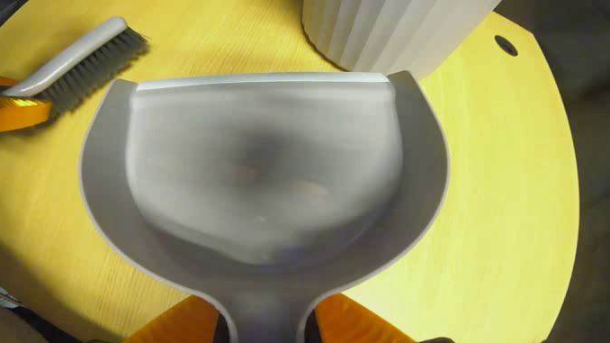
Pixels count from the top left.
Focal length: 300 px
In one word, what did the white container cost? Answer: Unknown
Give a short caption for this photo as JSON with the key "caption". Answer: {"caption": "A grey dustpan held over a yellow table, with a brush and a white container nearby"}
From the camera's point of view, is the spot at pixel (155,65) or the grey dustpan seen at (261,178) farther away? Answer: the spot at pixel (155,65)
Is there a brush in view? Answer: Yes, a brush is lying at the upper left.
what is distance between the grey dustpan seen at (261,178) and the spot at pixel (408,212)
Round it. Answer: roughly 3 inches
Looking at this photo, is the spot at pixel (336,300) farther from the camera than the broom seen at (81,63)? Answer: no
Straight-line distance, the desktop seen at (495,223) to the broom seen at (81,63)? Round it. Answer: roughly 17 inches
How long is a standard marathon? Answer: A standard marathon is about 42.2 kilometres long.
